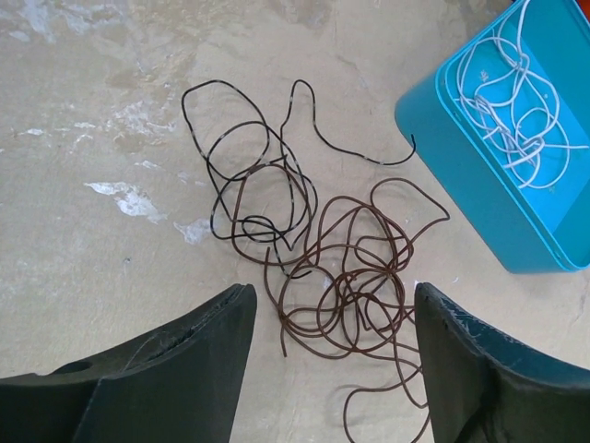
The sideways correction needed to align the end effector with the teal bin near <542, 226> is 14.0 cm right.
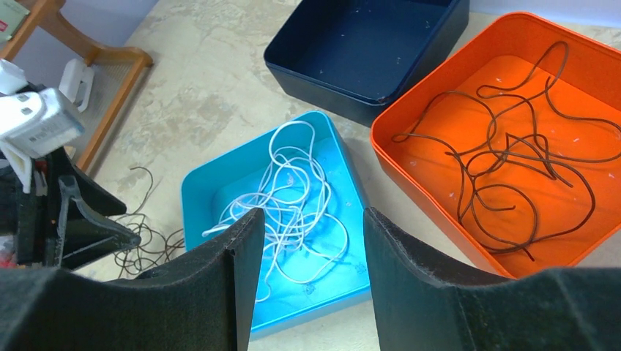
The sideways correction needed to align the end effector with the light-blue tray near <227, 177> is 10.6 cm left.
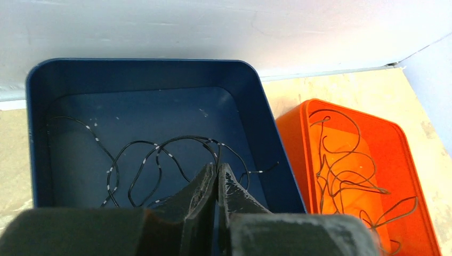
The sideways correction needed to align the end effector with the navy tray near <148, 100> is 7.4 cm left.
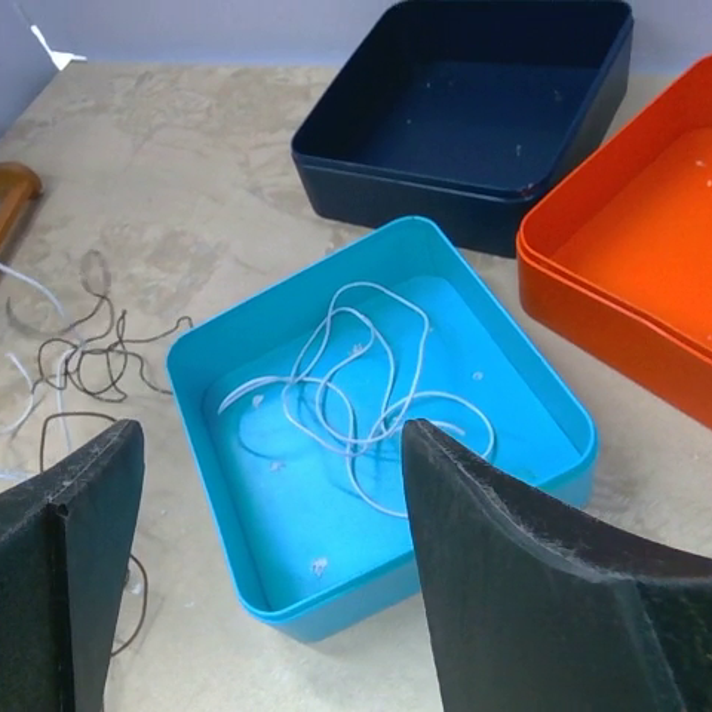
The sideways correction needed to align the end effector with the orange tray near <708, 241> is 25.4 cm right.
